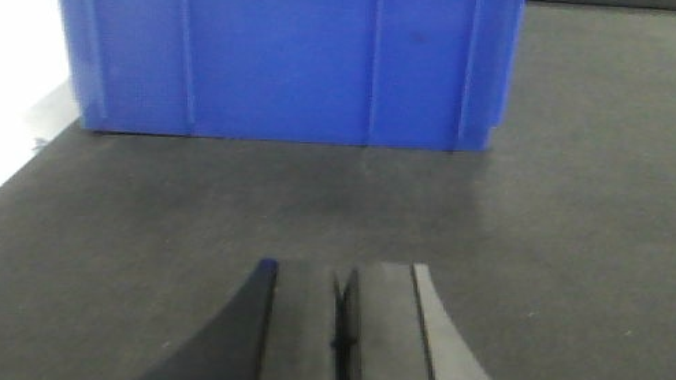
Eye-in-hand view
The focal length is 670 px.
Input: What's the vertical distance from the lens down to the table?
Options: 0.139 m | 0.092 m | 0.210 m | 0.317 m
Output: 0.210 m
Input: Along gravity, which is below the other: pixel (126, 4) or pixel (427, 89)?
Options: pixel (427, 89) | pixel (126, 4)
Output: pixel (427, 89)
